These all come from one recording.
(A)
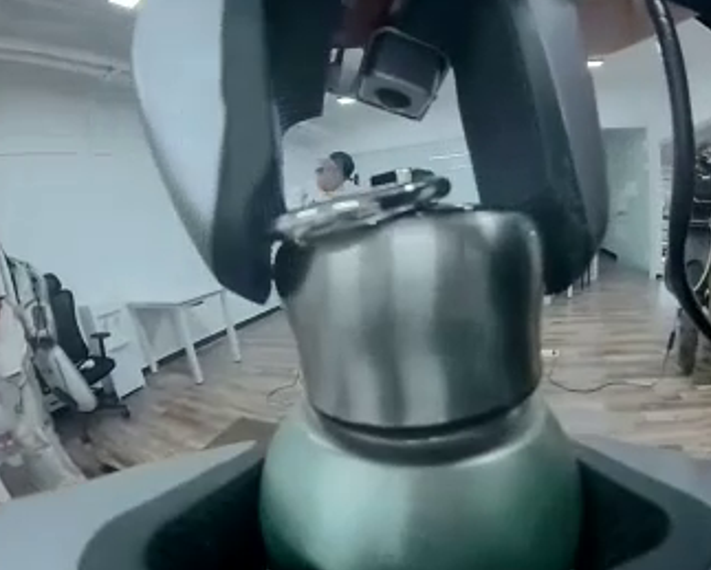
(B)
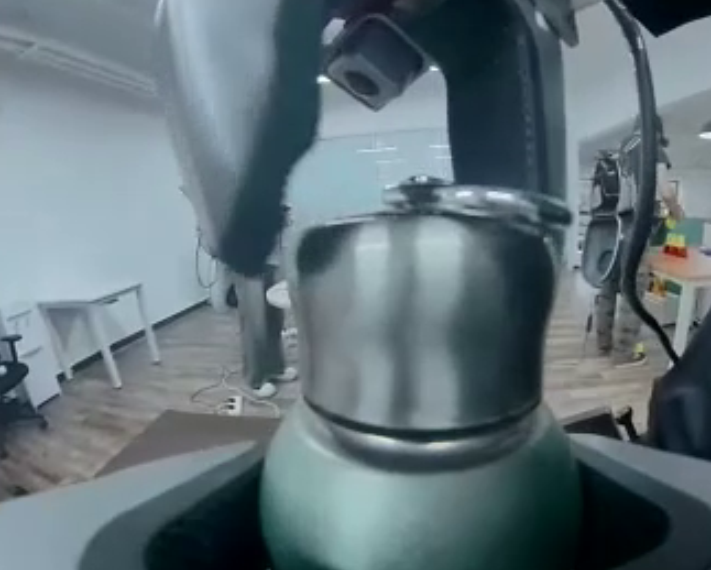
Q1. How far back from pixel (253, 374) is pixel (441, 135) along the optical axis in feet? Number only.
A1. 8.7

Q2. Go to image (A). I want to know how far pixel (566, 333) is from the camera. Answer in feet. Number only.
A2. 9.0

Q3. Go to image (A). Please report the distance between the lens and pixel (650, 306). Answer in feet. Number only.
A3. 9.4

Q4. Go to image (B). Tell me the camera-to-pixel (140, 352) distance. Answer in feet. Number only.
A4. 10.8

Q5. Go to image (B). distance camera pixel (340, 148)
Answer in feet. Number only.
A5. 17.6

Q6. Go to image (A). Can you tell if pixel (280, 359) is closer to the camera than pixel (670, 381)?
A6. Nope

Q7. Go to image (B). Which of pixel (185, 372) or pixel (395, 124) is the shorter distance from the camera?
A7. pixel (185, 372)

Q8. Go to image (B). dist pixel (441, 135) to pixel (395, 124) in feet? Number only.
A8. 2.6

